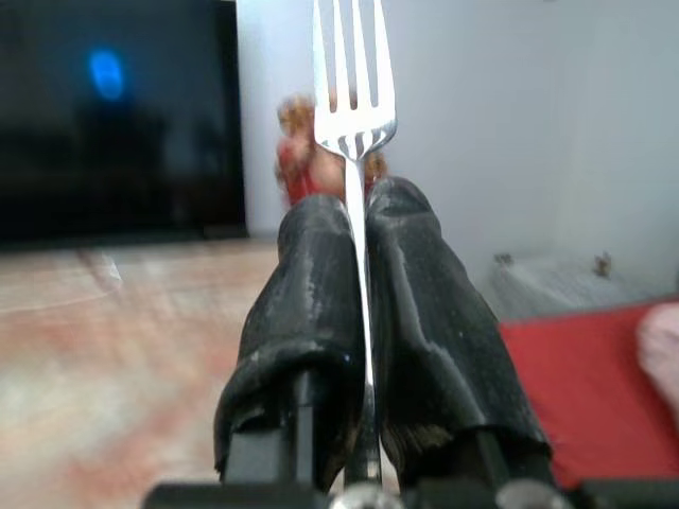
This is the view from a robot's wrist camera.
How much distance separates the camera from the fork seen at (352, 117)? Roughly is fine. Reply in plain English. It's roughly 117 mm from the lens.
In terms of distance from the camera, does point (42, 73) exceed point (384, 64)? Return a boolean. true
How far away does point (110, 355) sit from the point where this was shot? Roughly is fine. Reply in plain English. Maybe 463 mm.
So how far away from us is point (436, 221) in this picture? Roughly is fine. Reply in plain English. Roughly 86 mm from the viewpoint.
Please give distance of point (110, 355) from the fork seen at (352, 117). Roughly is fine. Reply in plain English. They're about 452 mm apart.
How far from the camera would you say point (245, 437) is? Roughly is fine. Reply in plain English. That's 71 mm.
